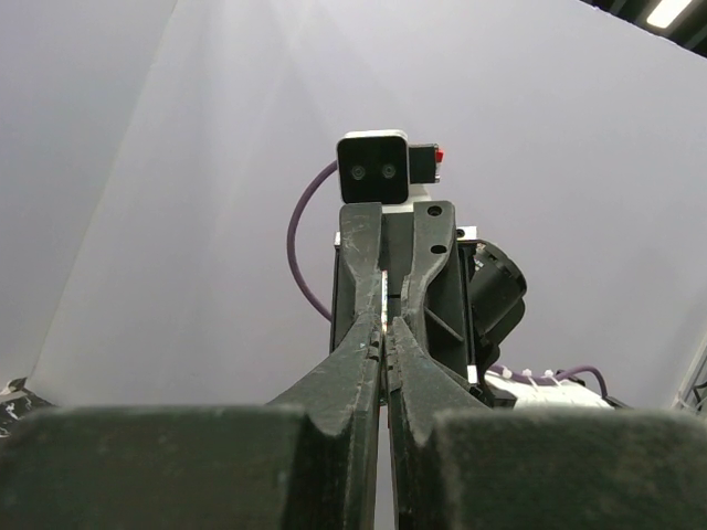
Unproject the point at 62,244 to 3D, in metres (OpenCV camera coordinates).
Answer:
(-0.508, -0.035, 0.873)

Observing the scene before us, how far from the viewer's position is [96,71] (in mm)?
782

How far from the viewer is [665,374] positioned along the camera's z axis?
69.3 centimetres

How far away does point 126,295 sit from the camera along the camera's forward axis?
2.917 feet

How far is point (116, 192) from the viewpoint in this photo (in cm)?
89.6

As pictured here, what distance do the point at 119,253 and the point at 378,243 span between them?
79.2 cm

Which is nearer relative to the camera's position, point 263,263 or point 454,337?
point 454,337

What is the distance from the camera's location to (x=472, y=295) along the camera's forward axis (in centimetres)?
31.5

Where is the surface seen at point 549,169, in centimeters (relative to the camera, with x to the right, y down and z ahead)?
(30.4, -14.8, 71.7)

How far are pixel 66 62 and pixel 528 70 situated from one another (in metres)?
0.690

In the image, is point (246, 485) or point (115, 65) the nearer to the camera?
point (246, 485)

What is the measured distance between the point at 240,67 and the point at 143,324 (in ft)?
1.579

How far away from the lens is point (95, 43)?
760mm

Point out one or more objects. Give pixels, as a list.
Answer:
- tiny flat metal key [384,304]

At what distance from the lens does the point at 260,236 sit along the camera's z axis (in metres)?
0.829

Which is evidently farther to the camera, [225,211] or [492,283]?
[225,211]

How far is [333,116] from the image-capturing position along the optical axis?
0.793 metres

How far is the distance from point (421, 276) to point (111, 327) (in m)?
0.849
